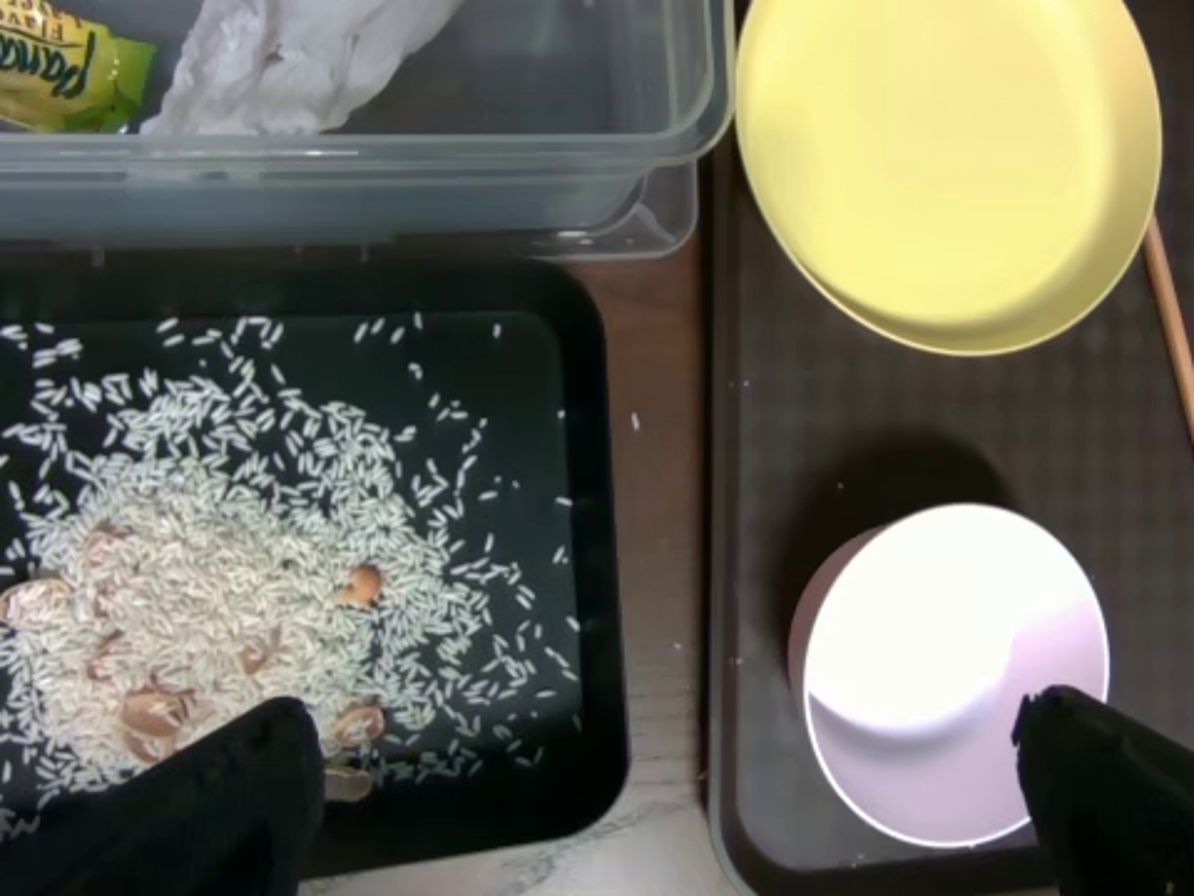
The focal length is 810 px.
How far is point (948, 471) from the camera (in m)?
0.332
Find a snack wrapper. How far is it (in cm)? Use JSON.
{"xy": [13, 58], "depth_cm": 24.4}
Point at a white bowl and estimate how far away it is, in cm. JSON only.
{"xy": [946, 613], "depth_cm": 32.4}
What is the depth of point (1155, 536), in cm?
35.4
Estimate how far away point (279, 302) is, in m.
0.275
